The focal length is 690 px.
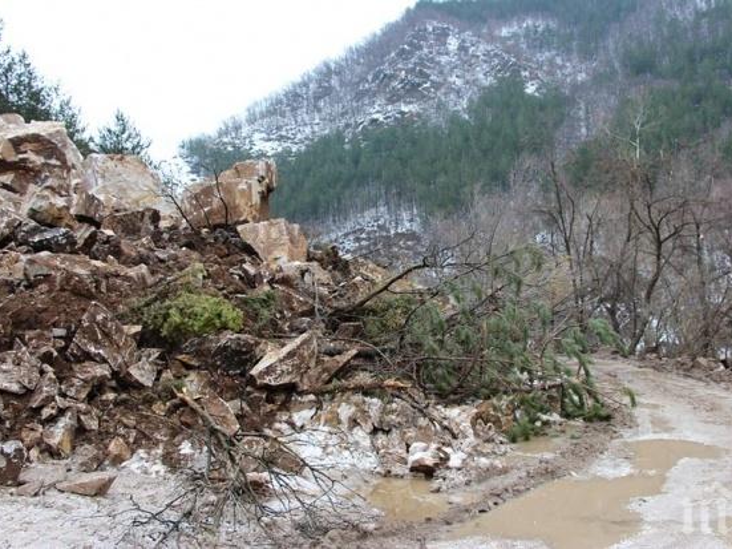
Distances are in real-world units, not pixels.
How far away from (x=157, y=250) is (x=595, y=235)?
47.4 feet

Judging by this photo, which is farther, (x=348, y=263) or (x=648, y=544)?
(x=348, y=263)

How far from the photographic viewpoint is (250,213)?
1025 cm

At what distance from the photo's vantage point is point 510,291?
7970 millimetres

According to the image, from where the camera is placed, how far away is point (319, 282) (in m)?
8.77

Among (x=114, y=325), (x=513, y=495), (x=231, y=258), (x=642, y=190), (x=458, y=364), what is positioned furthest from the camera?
(x=642, y=190)

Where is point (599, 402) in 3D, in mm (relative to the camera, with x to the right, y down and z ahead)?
(2579, 1407, 7549)

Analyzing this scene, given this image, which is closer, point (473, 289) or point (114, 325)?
point (114, 325)

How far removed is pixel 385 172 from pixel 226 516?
216ft

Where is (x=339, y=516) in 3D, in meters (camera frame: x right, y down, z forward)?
(-0.18, 1.62, 4.63)

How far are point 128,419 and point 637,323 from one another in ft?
48.7

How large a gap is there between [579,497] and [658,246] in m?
12.2

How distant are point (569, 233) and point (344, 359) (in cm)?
1444

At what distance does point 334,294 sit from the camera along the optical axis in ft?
27.6

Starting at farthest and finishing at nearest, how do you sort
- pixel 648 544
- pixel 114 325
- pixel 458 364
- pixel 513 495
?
pixel 458 364
pixel 114 325
pixel 513 495
pixel 648 544

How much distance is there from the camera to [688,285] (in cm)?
1735

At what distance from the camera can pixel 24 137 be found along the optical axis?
9775 millimetres

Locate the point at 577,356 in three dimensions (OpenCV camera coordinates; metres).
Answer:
(2.40, 0.94, 7.78)

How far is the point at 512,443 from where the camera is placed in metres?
6.57

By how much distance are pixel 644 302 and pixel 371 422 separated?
13.0m

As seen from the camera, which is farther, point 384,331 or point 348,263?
point 348,263

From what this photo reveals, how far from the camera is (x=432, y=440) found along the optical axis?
242 inches

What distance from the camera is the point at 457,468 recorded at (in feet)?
18.5
